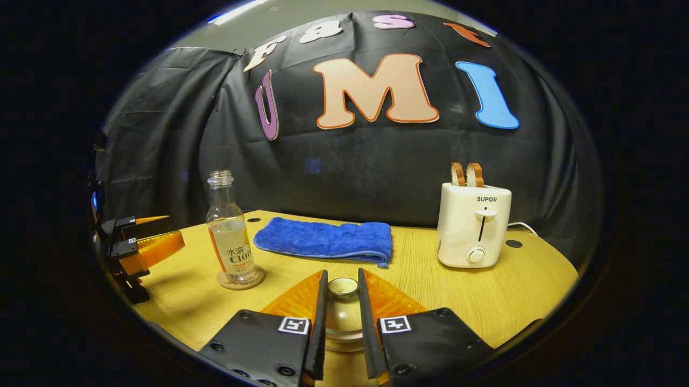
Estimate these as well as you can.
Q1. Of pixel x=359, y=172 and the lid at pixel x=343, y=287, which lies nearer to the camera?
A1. lid at pixel x=343, y=287

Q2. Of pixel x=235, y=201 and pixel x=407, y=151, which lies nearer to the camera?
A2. pixel x=407, y=151

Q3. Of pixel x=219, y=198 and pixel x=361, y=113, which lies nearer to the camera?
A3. pixel x=219, y=198

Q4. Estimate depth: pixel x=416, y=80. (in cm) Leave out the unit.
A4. 38.7

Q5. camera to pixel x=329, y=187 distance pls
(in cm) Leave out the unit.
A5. 60.4

